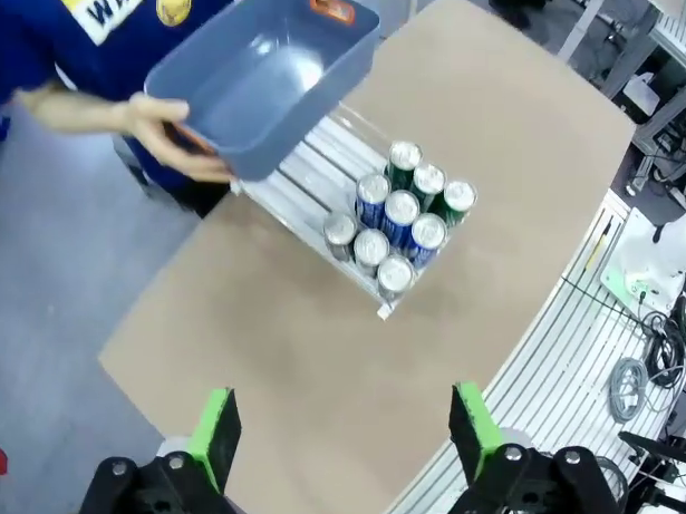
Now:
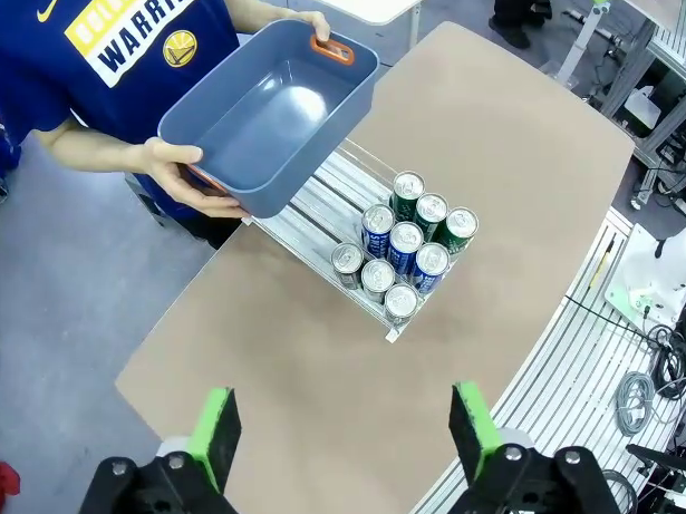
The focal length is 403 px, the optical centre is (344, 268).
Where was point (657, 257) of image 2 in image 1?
[655, 241]
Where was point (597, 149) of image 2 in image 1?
[598, 130]
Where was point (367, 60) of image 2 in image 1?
[368, 19]
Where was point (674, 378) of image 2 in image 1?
[667, 366]
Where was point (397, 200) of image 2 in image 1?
[393, 169]
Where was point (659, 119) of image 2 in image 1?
[658, 107]
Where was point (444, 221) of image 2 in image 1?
[441, 193]
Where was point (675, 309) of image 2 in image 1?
[671, 296]
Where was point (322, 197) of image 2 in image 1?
[315, 166]
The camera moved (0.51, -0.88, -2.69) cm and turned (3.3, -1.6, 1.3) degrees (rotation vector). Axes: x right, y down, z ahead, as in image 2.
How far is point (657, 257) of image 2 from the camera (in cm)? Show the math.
Match in image 1: (655, 241)
Lens distortion: too large to triangulate
Depth by eye ≈ 70.7 cm
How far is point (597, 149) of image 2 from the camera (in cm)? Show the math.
Match in image 1: (598, 130)
Lens distortion: too large to triangulate
Depth by eye ≈ 78.4 cm
